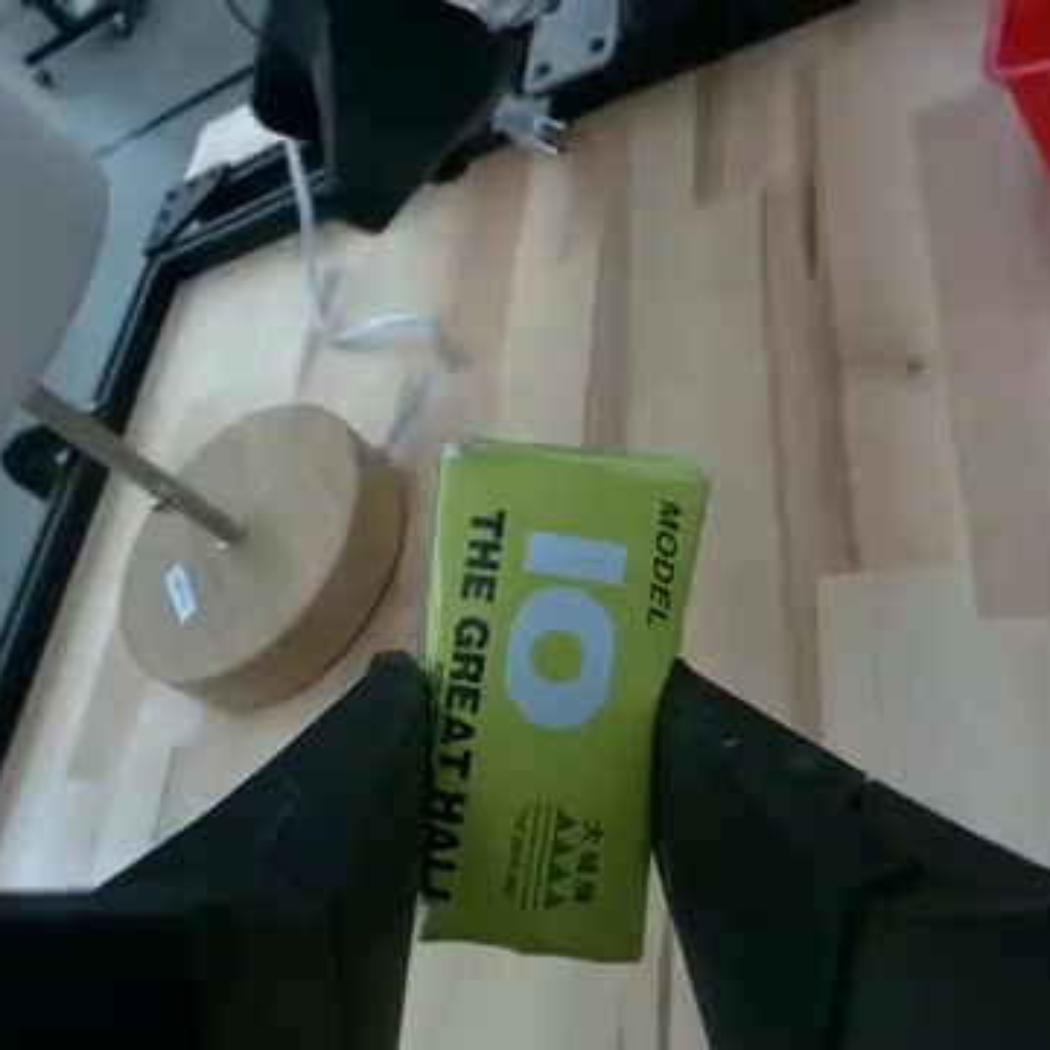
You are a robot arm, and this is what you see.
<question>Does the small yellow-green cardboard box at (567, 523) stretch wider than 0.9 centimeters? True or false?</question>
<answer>true</answer>
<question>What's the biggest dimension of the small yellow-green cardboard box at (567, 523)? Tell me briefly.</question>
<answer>Roughly 5.1 centimeters at its longest.</answer>
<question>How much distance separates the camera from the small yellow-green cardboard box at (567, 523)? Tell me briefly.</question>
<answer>9.6 centimeters from the camera.</answer>
